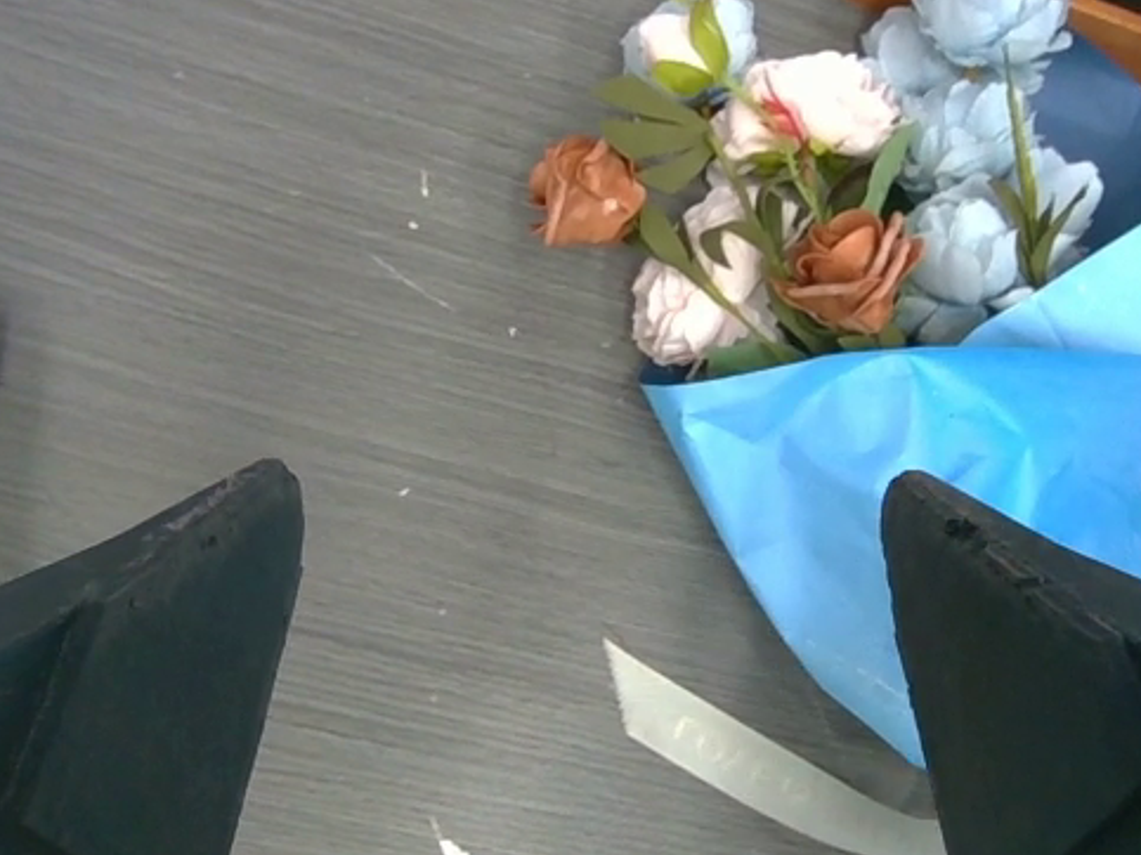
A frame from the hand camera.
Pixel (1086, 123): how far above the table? 0.8 inches
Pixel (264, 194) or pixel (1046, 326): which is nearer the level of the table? pixel (264, 194)
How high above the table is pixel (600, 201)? 2.6 inches
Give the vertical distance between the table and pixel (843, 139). 2.1 inches
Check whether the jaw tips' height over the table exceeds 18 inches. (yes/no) no
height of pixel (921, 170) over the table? 2.0 inches
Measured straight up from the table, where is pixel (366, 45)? 0.0 inches
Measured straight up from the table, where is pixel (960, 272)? 2.5 inches
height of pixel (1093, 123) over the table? 0.8 inches
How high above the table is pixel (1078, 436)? 2.5 inches
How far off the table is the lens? 15.1 inches
